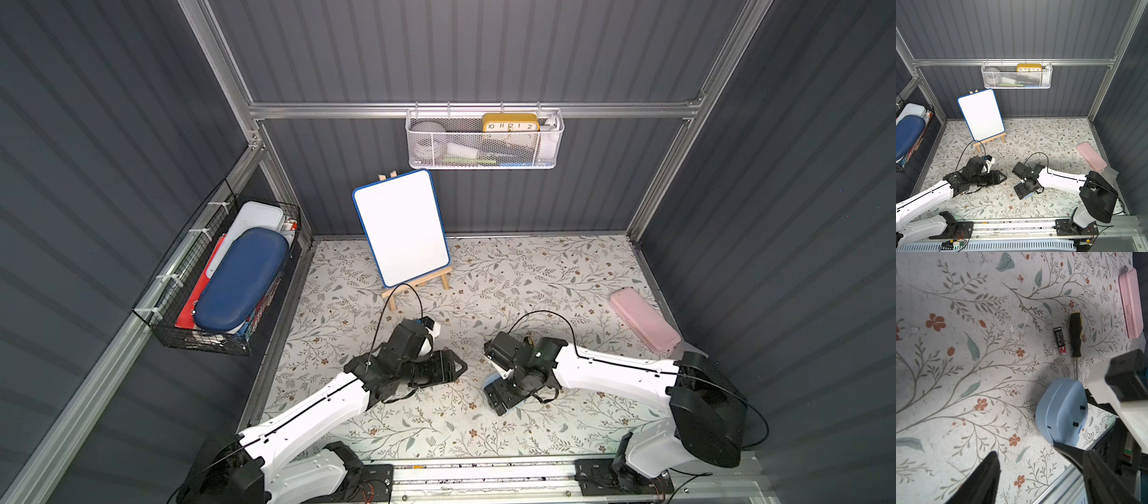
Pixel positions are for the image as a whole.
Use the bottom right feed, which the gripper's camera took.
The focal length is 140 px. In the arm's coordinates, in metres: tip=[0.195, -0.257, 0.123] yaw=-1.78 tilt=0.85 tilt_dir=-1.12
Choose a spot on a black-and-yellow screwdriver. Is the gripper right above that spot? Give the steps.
Black-and-yellow screwdriver: pixel (1075, 336)
Going straight down, the gripper lands at: (982, 422)
Gap right in the image: about 0.169 m
Gap up in the image: about 0.128 m
Image right, in the arm's axes = (cos(yaw), sin(yaw)) = (cos(-1.78), sin(-1.78)) = (-0.208, -0.978)
Image up, in the arm's axes = (-sin(yaw), cos(yaw)) = (0.978, -0.208)
Move = gap right * image right + gap up * image up = 0.169 * (-0.208, -0.978) + 0.128 * (0.978, -0.208) = (0.090, -0.192) m
Target = tip + move = (0.195, -0.257) + (0.090, -0.192) = (0.285, -0.449) m
Distance to move = sqrt(0.090^2 + (-0.192)^2) = 0.212 m
Lined up (within 0.02 m)? 0.212 >= 0.02, so no
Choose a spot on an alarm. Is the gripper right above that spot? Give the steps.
Alarm: pixel (1061, 411)
Going straight down, the gripper lands at: (982, 422)
Gap right in the image: about 0.077 m
Gap up in the image: about 0.012 m
Image right, in the arm's axes = (cos(yaw), sin(yaw)) = (cos(-1.78), sin(-1.78)) = (-0.208, -0.978)
Image up, in the arm's axes = (-sin(yaw), cos(yaw)) = (0.978, -0.208)
Move = gap right * image right + gap up * image up = 0.077 * (-0.208, -0.978) + 0.012 * (0.978, -0.208) = (-0.004, -0.078) m
Target = tip + move = (0.195, -0.257) + (-0.004, -0.078) = (0.191, -0.335) m
Distance to move = sqrt((-0.004)^2 + (-0.078)^2) = 0.078 m
Lined up (within 0.02 m)? 0.078 >= 0.02, so no
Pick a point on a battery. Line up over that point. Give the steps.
Battery: pixel (1060, 340)
Going straight down, the gripper lands at: (982, 422)
Gap right in the image: about 0.131 m
Gap up in the image: about 0.115 m
Image right, in the arm's axes = (cos(yaw), sin(yaw)) = (cos(-1.78), sin(-1.78)) = (-0.208, -0.978)
Image up, in the arm's axes = (-sin(yaw), cos(yaw)) = (0.978, -0.208)
Move = gap right * image right + gap up * image up = 0.131 * (-0.208, -0.978) + 0.115 * (0.978, -0.208) = (0.085, -0.152) m
Target = tip + move = (0.195, -0.257) + (0.085, -0.152) = (0.280, -0.409) m
Distance to move = sqrt(0.085^2 + (-0.152)^2) = 0.174 m
Lined up already (within 0.02 m)? 0.174 >= 0.02, so no
